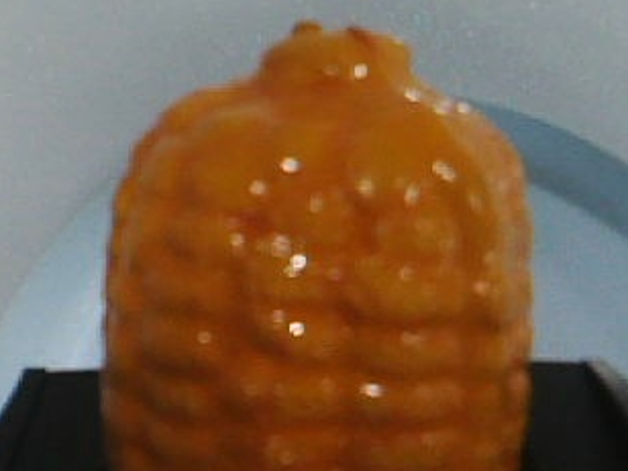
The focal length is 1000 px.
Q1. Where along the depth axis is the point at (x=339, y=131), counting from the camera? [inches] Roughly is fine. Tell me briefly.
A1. The distance between the lens and the point at (x=339, y=131) is 4 in.

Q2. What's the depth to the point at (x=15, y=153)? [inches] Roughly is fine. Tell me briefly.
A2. The point at (x=15, y=153) is at a depth of 10 in.

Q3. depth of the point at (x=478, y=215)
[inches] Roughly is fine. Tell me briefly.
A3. The point at (x=478, y=215) sits 4 in from the camera.

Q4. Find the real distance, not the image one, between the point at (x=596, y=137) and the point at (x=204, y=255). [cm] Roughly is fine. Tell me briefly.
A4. The distance of the point at (x=596, y=137) from the point at (x=204, y=255) is about 16 cm.

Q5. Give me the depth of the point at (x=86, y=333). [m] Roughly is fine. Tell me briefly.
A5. The point at (x=86, y=333) appears at a camera distance of 0.24 m.

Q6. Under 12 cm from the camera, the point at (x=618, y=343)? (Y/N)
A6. N

